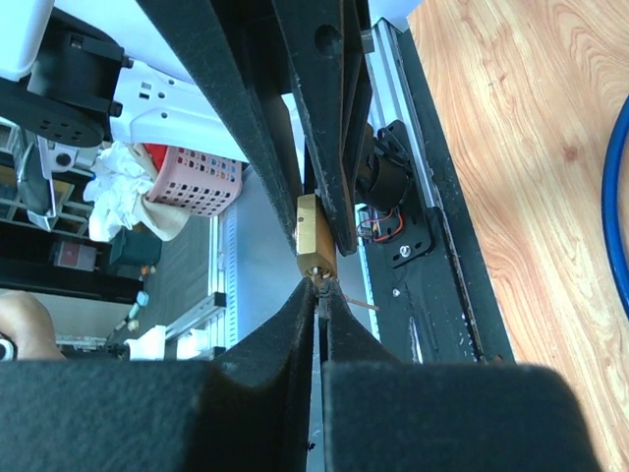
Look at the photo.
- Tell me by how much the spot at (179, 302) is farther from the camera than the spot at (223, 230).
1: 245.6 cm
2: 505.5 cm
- 1
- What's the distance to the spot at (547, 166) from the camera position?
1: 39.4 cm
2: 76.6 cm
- 1
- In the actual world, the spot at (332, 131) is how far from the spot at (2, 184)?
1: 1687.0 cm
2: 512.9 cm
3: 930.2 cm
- 2
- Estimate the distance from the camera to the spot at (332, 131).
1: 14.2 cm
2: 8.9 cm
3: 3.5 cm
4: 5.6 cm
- 1
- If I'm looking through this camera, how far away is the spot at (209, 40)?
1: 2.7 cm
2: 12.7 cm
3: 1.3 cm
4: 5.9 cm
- 2
